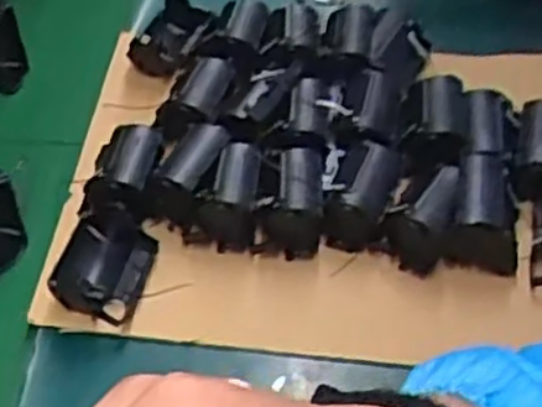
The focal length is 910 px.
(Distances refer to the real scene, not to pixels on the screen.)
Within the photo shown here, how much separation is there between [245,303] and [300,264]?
45mm

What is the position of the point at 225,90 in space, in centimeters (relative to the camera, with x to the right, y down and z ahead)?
(-3.3, -8.1, 66.5)

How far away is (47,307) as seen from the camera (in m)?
0.573

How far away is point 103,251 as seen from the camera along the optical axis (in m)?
0.606

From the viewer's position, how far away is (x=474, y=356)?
37.7cm

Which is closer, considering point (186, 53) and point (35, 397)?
point (35, 397)

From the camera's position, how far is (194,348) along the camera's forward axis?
0.562 metres

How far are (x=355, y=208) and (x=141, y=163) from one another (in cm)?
14.3

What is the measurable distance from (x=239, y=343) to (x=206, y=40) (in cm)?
25.1

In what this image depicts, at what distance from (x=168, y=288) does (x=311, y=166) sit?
123mm

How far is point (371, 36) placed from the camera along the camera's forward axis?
68.7 centimetres

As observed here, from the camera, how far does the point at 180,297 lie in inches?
23.05

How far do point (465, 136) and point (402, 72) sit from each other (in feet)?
0.295

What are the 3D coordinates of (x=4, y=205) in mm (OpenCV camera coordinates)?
(-185, 1, 624)

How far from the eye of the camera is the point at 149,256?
1.976 ft

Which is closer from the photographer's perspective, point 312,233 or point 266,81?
point 312,233

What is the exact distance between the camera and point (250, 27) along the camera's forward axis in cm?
70.2

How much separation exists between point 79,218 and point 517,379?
0.345 metres

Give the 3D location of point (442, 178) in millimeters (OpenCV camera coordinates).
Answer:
(110, -16, 601)

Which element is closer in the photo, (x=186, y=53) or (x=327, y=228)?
(x=327, y=228)

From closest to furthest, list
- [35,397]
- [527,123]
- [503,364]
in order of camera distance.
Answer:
[503,364]
[35,397]
[527,123]

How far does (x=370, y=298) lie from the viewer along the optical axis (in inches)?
23.10

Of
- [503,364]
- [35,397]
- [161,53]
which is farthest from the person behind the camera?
[161,53]
